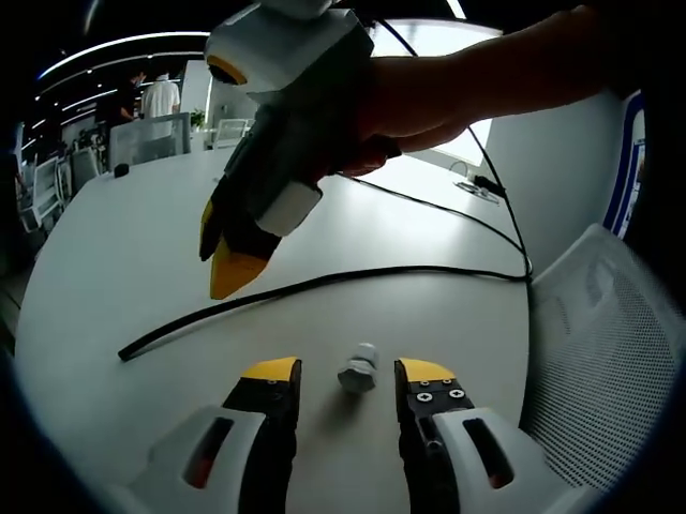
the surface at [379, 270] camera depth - 238 mm
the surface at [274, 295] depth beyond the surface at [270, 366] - 87 mm
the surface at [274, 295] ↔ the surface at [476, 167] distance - 2571 mm
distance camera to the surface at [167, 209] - 276 mm
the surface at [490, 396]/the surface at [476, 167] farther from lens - the surface at [476, 167]
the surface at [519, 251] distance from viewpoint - 412 mm
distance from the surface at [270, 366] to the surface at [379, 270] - 166 mm
